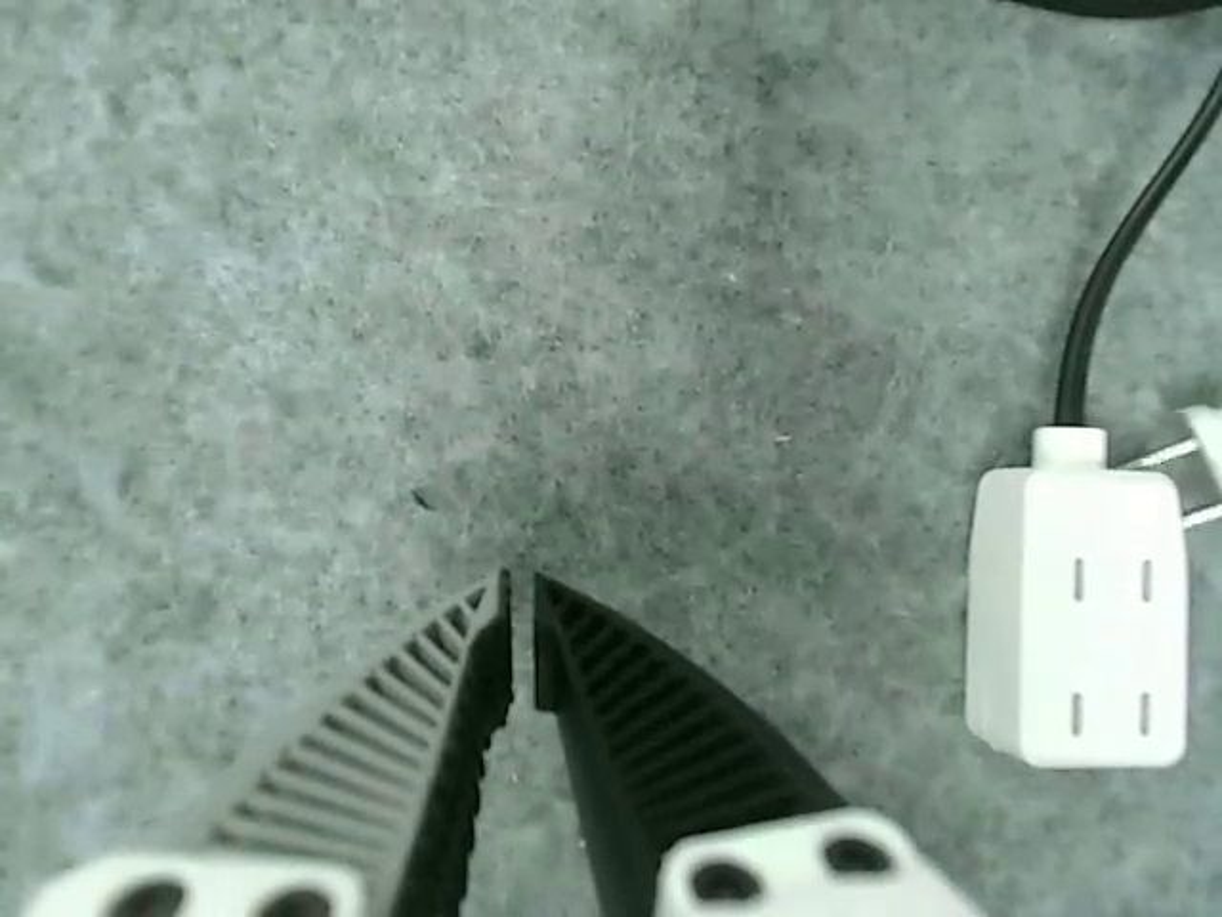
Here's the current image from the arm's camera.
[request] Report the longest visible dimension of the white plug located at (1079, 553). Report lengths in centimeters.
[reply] 5.7cm
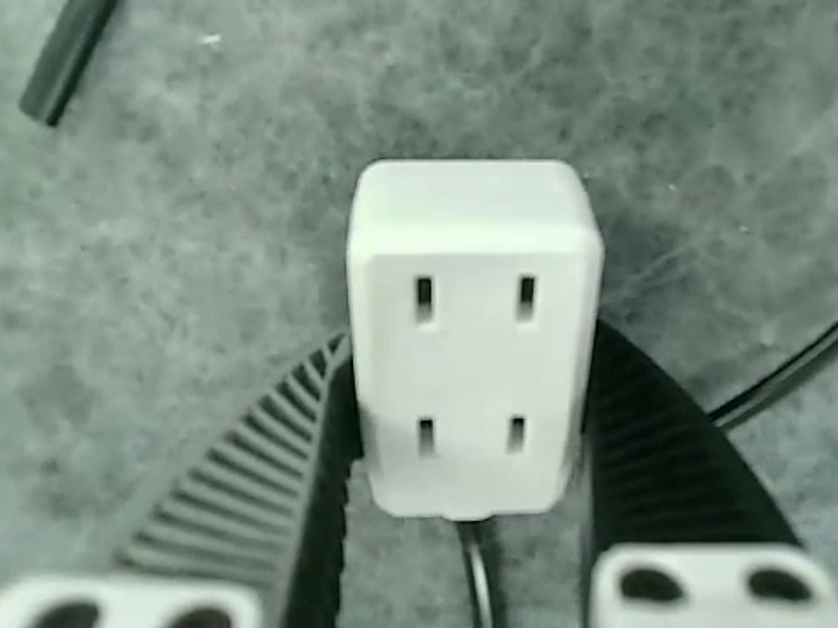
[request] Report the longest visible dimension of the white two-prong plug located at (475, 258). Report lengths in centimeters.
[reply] 5.0cm
